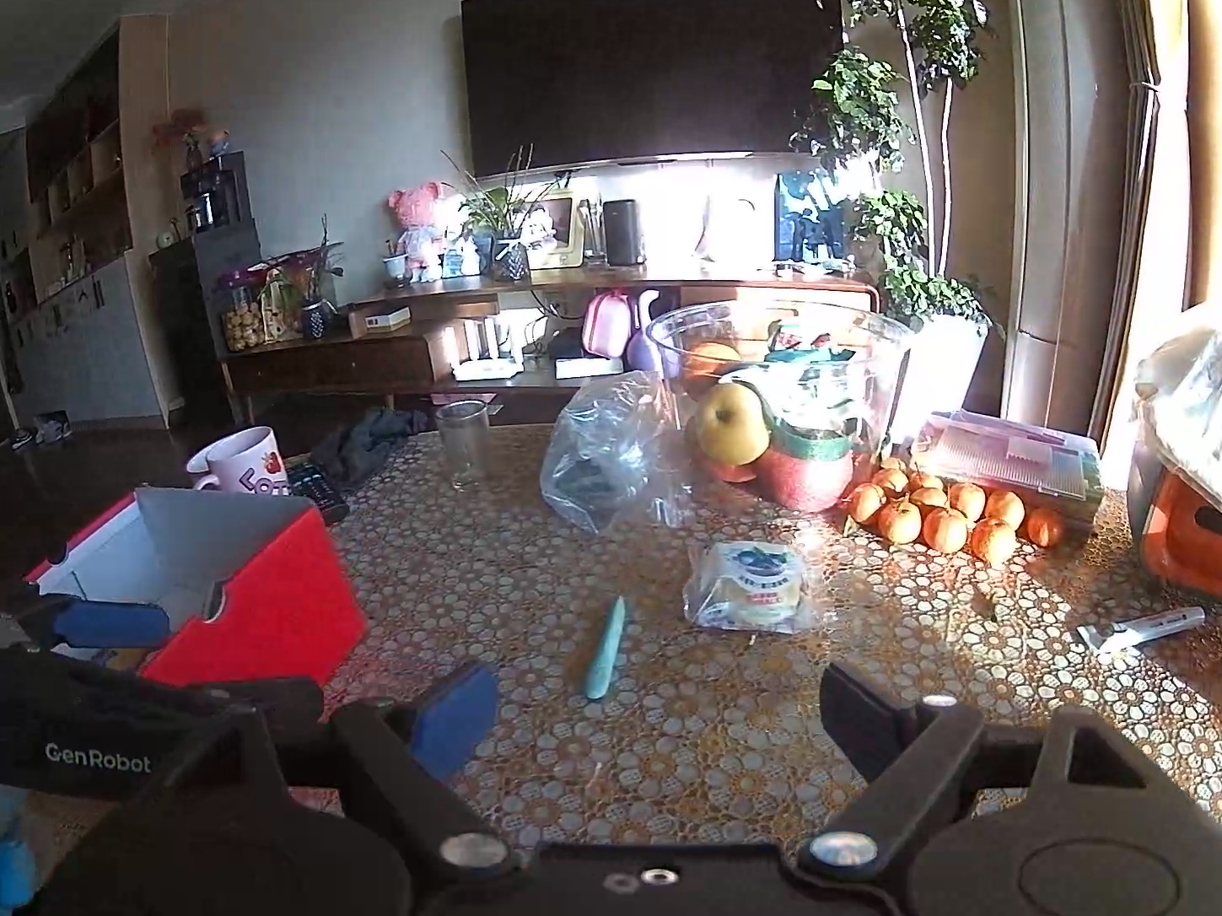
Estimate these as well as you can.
Operator: What does the wrapped packet measure across? I need it in centimeters. Reply in plain English.
Robot: I'd put it at 8.0cm.
Operator: How far away from the viewer does the wrapped packet sit? I need it in centimeters. Reply in plain English.
Robot: It's about 38.5cm away.
Operator: how far is the wrapped packet near x=751, y=588 from the pen near x=607, y=647 in real life
I need it in centimeters. Reply in plain English.
Robot: About 9.7cm apart.
Operator: Quick one: depth of the pen? I need it in centimeters. Reply in plain English.
Robot: Depth: 38.8cm.
